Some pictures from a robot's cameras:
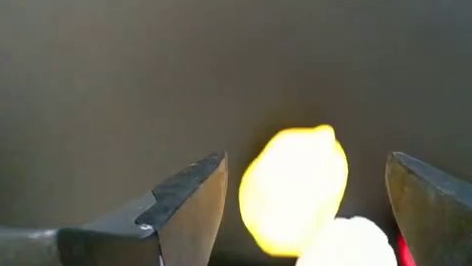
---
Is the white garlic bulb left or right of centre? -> right
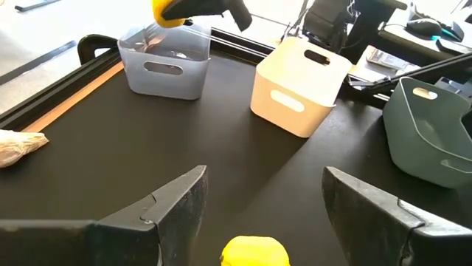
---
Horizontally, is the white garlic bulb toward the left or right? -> left
